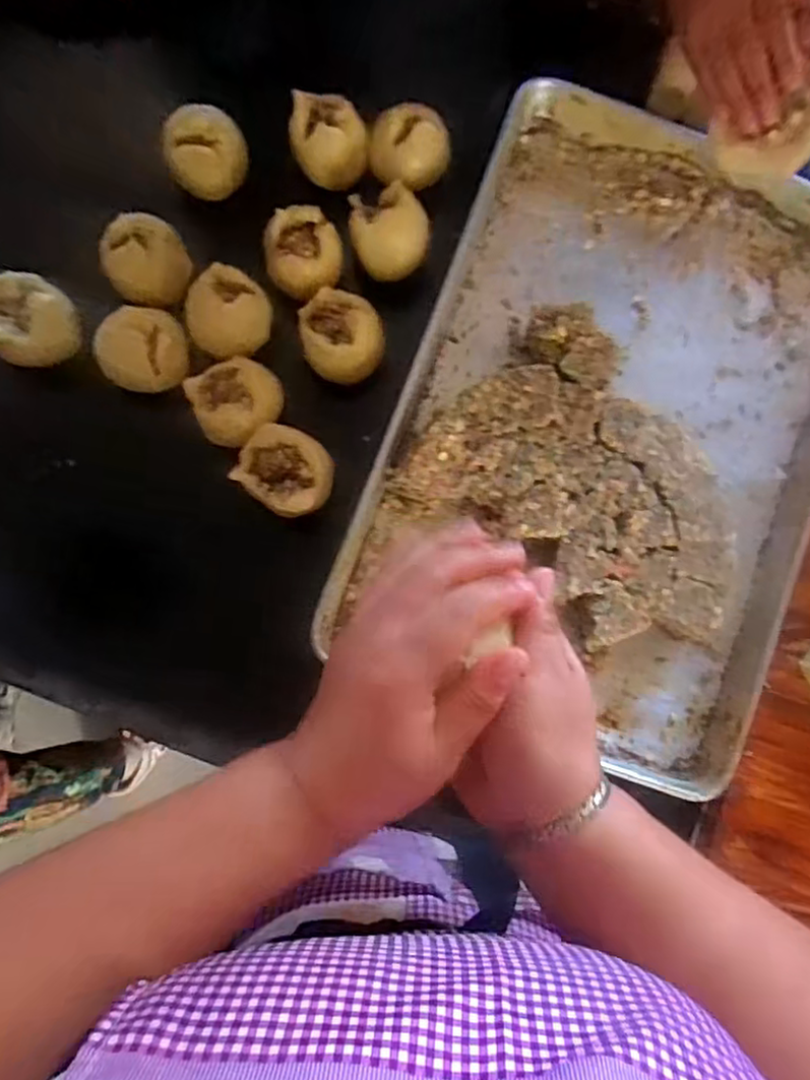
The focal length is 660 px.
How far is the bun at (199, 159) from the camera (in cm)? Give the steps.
Edges: (204, 104), (204, 201)
Physical size ~ 9.1 cm
Size in the image = 201 - 104 = 97 px
Distance = focal length * physical size / size in the image = 660 * 9.1 / 97 = 61.9 cm
